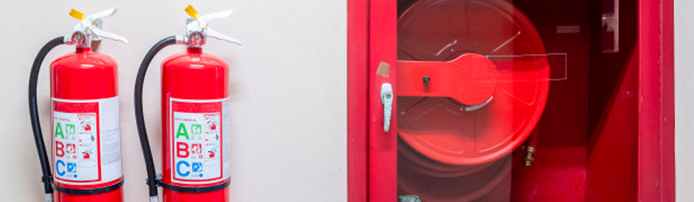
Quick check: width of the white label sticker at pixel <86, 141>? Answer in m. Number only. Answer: 0.19
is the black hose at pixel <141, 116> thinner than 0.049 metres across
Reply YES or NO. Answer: YES
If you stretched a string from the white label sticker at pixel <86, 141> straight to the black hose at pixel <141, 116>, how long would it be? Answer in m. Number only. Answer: 0.13
